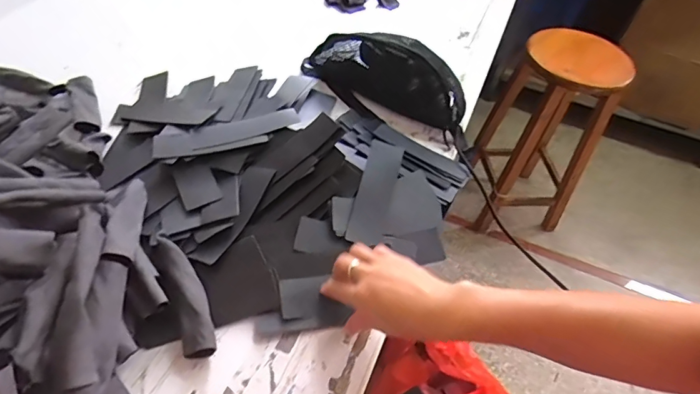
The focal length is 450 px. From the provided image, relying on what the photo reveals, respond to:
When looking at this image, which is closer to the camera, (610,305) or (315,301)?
(610,305)

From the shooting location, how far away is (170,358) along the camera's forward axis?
0.46 metres

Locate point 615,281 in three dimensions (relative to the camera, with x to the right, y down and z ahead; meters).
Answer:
(0.890, 0.283, 1.505)

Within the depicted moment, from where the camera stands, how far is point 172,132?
634 millimetres

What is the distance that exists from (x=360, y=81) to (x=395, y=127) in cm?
11.4

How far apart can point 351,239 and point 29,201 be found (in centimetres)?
33.8

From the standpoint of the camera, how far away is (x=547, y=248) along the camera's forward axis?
5.183 feet

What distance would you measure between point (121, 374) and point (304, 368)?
0.18 metres

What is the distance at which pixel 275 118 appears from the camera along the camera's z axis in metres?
0.64

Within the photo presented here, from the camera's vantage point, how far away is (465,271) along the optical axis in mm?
1486

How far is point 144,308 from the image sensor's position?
1.488 ft

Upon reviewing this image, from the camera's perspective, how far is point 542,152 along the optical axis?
1551 millimetres

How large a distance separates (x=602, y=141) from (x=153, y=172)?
1824mm

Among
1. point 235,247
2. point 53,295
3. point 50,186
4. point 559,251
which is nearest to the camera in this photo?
point 53,295

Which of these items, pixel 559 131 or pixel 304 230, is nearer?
pixel 304 230

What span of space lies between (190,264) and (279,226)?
11.2 cm

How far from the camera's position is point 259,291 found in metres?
0.51

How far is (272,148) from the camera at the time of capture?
60.7 cm

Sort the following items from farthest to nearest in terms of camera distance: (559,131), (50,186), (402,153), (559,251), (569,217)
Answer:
(559,131) → (569,217) → (559,251) → (402,153) → (50,186)

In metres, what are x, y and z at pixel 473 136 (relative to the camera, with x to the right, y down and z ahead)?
(0.575, -0.281, 2.094)

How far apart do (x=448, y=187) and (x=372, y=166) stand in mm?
115

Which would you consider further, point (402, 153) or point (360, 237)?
point (402, 153)

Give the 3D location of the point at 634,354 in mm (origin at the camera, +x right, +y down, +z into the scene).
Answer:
(236, 131, 373)
